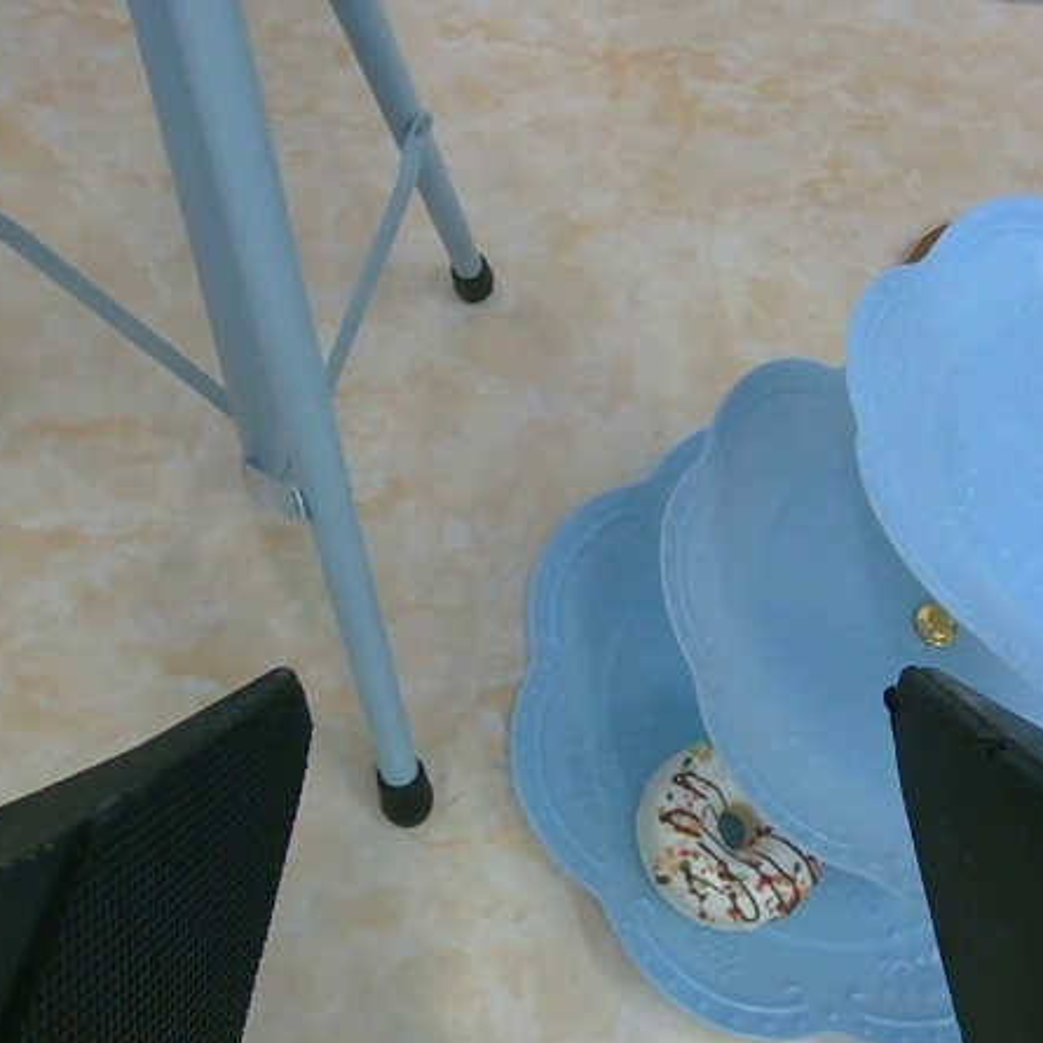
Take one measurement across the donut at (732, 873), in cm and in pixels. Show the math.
Physical size ≈ 6.6 cm
Edge pixels: (650, 780), (777, 918)
Size in the image = sqrt((777 - 650)^2 + (918 - 780)^2) = 188 px
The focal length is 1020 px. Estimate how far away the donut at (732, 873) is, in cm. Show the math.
Depth = focal length * physical size / size in the image = 1020 * 6.6 / 188 = 35.8 cm
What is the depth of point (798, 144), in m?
0.573
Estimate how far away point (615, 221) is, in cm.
52.4
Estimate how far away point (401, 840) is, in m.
0.378
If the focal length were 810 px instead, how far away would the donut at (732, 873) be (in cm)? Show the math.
Depth = focal length * physical size / size in the image = 810 * 6.6 / 188 = 28.4 cm
